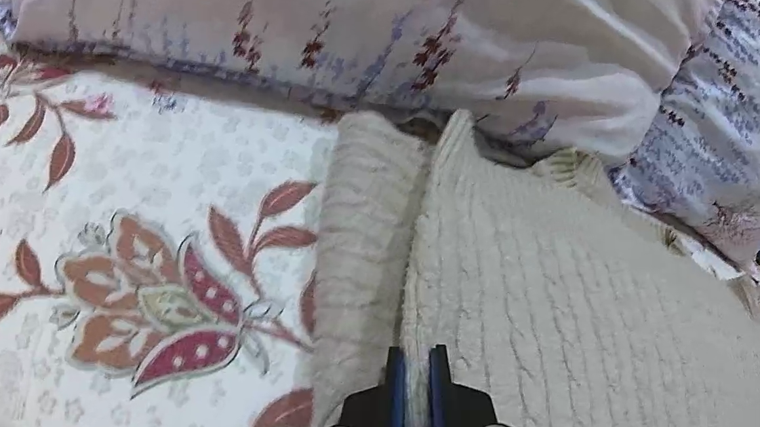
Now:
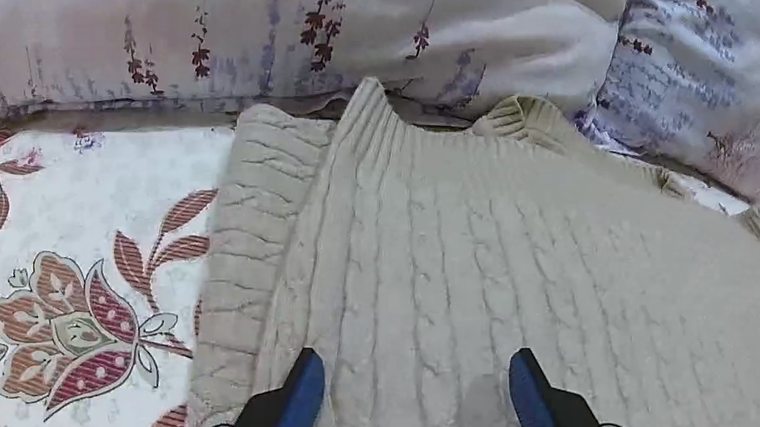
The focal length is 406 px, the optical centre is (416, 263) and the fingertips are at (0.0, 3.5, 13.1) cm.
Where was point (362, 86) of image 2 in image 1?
[456, 116]
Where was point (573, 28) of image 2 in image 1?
[632, 99]
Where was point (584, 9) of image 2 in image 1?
[641, 81]
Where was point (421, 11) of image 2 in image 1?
[520, 60]
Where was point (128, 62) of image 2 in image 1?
[236, 33]
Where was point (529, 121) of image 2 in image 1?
[579, 172]
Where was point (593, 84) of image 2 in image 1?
[633, 147]
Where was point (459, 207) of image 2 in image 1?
[531, 241]
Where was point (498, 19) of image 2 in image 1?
[576, 80]
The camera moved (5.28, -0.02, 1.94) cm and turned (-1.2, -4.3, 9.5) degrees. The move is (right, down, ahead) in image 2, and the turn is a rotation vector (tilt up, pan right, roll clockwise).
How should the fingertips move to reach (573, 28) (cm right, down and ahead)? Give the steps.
Match in image 1: (632, 99)
Lens distortion: too large to triangulate
Estimated depth ≈ 22.1 cm
Right of the camera ≈ 10.4 cm
Down from the camera ≈ -15.5 cm
From the fingertips = (right, down, depth) − fingertips = (10.4, -15.5, 22.1) − (0.0, 3.5, 13.1) = (10.4, -19.0, 9.0) cm
Would closing now pinch that exact spot? no
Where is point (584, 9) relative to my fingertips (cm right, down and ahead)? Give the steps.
Match in image 1: (641, 81)
Lens distortion: too large to triangulate
Estimated depth ≈ 22.3 cm
Right of the camera ≈ 11.6 cm
Down from the camera ≈ -17.6 cm
From the fingertips = (right, down, depth) − fingertips = (11.6, -17.6, 22.3) − (0.0, 3.5, 13.1) = (11.6, -21.1, 9.2) cm
Would closing now pinch that exact spot? no
